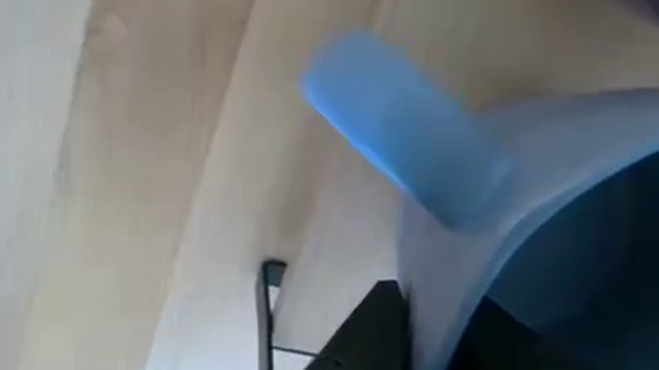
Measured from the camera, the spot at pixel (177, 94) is 19.4 centimetres away.
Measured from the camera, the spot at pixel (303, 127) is 20.4 centimetres away.
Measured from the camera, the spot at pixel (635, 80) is 16.7 centimetres away.
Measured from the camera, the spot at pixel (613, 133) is 7.3 centimetres away.
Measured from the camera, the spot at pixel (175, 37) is 18.8 centimetres away.
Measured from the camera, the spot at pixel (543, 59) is 16.2 centimetres away.
